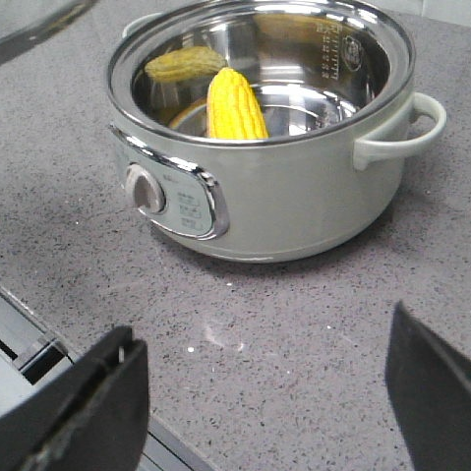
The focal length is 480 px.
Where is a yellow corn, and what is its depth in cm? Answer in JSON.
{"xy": [232, 106], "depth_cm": 40.7}
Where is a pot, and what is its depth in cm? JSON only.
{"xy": [278, 196], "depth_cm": 32.7}
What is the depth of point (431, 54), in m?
0.625
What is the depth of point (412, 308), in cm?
36.5
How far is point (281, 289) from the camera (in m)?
0.386
